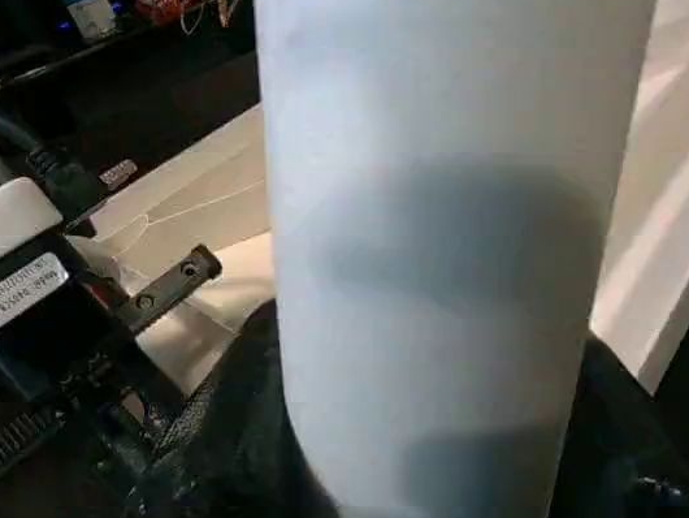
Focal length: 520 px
1. Is the surface at column 163, row 409 at less than 80 millimetres from the camera?
[1] Yes [2] No
2
2. how far is the leg at column 447, row 227 from the surface at column 679, row 477 in real life
[1] 20 millimetres [2] 29 millimetres [3] 61 millimetres [4] 42 millimetres
4
3. Estimate how far the surface at column 170, row 241 lies from the surface at column 633, row 428 in the physical scene.
[1] 621 millimetres [2] 291 millimetres
2
4. Need depth of the surface at column 170, row 241 from the camera.
[1] 315 millimetres [2] 568 millimetres
1
